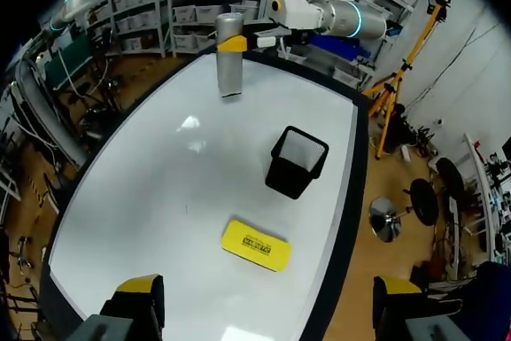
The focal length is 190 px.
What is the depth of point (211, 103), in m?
0.420
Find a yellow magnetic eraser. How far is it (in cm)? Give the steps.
Location: (255, 246)
Edges: (224, 232), (287, 260)
Size in the image = sqrt((287 - 224)^2 + (260 - 232)^2) = 69 px
Real size: about 10.9 cm
Distance = focal length * real size / size in the image = 190 * 10.9 / 69 = 30.0 cm
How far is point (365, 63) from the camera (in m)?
1.237
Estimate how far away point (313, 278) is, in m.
0.304
